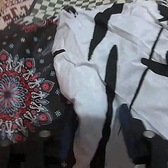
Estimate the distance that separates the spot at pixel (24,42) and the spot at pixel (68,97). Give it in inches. 4.0 in.
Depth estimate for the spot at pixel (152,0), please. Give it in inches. 7.8 in.
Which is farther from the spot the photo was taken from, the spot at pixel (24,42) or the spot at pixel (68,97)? The spot at pixel (24,42).
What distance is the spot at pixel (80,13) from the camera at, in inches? 5.4 in.
